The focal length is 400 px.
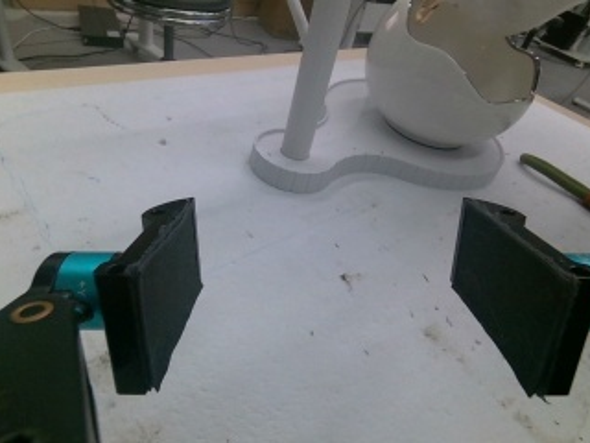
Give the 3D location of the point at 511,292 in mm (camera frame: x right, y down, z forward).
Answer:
(47, 15, 86)

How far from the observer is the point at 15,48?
65.79 inches

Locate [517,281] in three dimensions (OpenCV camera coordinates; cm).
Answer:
(4.7, 1.3, 8.5)

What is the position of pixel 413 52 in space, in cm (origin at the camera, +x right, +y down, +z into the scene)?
(8.3, -11.8, 27.9)

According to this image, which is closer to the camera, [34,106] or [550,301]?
[550,301]

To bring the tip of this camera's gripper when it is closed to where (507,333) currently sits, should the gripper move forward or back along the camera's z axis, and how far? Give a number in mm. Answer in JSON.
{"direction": "back", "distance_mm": 27}

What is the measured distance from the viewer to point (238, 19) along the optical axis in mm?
2640

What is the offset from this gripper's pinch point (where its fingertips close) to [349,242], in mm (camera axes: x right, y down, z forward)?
(24, 5, 130)

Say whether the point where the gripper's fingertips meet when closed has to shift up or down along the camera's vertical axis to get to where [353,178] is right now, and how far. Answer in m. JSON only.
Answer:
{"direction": "up", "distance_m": 0.040}

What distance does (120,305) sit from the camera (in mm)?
72

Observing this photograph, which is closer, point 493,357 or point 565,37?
point 493,357

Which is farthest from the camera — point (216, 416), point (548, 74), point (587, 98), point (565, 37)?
point (565, 37)

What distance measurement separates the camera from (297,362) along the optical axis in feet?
0.575

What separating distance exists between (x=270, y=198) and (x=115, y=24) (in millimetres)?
2146

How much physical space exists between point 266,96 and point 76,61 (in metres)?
1.721

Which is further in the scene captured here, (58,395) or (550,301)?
(550,301)

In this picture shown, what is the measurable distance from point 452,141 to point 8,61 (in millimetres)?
1744

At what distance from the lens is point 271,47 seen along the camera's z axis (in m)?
2.374

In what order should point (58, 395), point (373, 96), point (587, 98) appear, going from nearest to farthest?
point (58, 395), point (373, 96), point (587, 98)

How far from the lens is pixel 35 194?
0.705 ft

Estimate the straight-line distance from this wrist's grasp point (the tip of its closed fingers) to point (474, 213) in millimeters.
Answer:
40

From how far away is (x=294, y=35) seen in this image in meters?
2.599

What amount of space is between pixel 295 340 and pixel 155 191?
4.87 inches

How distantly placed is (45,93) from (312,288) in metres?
0.247

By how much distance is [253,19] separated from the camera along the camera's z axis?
270.9 centimetres

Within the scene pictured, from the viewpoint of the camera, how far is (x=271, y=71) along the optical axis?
421mm
